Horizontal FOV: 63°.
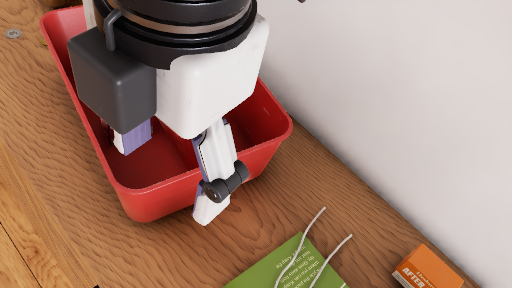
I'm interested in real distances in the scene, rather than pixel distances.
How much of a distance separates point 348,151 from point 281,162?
4.50 inches

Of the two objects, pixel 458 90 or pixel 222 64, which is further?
pixel 458 90

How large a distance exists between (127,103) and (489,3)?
415mm

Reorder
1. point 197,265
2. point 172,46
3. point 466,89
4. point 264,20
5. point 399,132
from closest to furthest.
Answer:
point 172,46 → point 264,20 → point 466,89 → point 197,265 → point 399,132

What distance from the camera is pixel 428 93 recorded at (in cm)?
53.5

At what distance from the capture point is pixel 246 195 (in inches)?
25.27

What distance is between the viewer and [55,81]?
710 mm

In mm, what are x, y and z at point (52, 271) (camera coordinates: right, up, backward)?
(-651, -408, -1333)

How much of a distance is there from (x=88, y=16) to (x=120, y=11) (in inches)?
1.52

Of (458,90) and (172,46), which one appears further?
(458,90)

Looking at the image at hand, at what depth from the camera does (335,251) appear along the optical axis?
60.3cm

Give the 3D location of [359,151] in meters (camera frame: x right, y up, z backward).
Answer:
(0.169, -0.012, -0.678)

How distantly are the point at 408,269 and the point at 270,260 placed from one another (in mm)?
189

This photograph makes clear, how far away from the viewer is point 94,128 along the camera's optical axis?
0.662 meters

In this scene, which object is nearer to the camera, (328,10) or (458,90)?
(458,90)

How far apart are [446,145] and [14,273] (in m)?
1.327

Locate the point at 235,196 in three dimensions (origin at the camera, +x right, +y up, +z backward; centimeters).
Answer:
(-3.1, -8.0, -63.7)

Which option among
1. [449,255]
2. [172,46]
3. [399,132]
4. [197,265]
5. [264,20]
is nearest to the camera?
[172,46]

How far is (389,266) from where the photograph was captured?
613 mm

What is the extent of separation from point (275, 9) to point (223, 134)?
0.493m

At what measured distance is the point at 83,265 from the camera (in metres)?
0.640

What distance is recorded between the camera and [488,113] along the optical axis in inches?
19.26

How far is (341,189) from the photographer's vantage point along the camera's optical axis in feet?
2.233
